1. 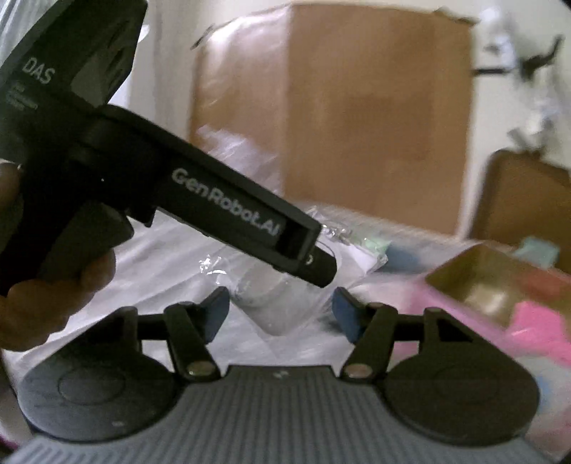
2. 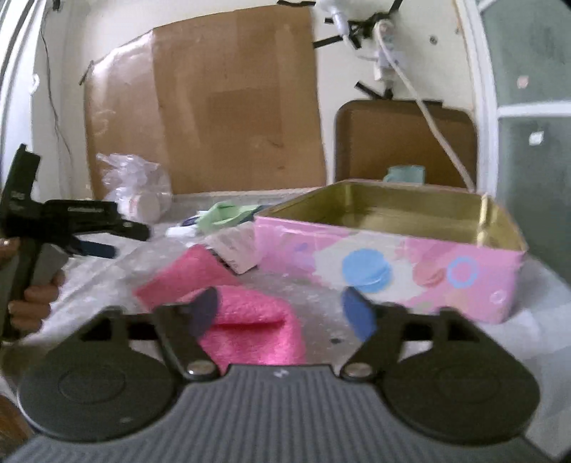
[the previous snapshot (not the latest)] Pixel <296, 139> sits 57.4 centimeters from the camera.
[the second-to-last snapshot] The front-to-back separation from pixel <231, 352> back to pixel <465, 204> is 22.5 centimeters.
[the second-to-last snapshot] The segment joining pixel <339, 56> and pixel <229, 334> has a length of 54.6 centimeters.
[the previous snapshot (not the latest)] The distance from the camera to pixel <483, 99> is 35.4 centimeters.
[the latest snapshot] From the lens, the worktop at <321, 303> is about 24.3 centimeters away.
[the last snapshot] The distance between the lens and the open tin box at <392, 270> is 21.2 centimeters.
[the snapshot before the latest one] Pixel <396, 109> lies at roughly 44.9 centimeters from the camera.
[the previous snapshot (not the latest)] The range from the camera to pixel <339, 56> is 46.4 centimeters.
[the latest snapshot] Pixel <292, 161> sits 60.7 centimeters from the camera.
